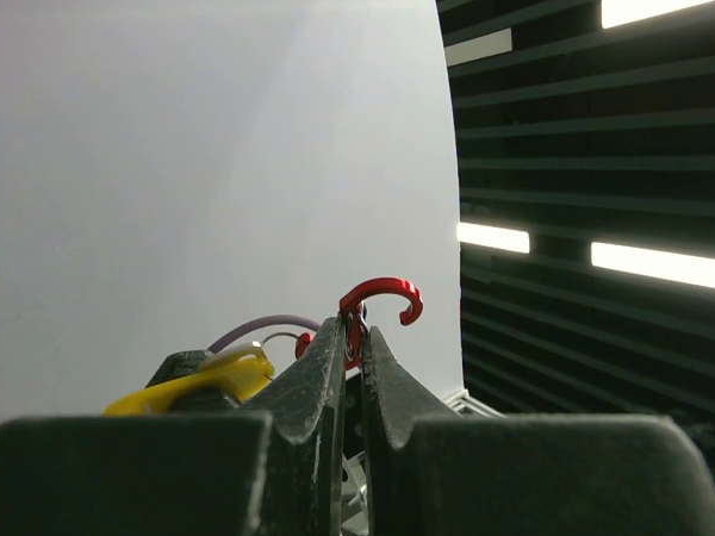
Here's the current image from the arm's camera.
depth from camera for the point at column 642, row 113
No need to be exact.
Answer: Roughly 199 centimeters.
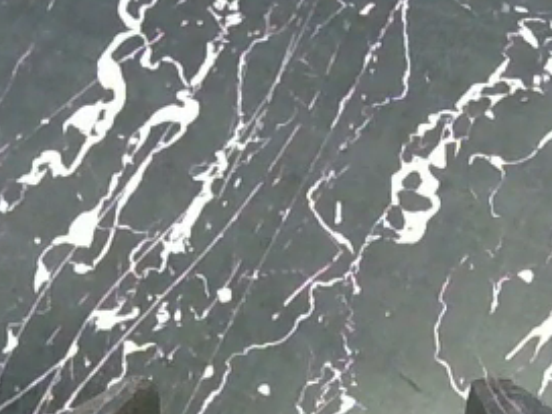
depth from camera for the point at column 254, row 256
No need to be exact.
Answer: Roughly 37 centimeters.
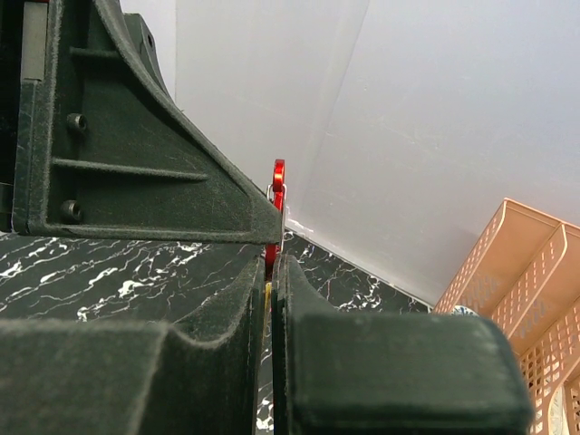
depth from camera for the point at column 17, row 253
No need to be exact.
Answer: Roughly 61 centimeters.
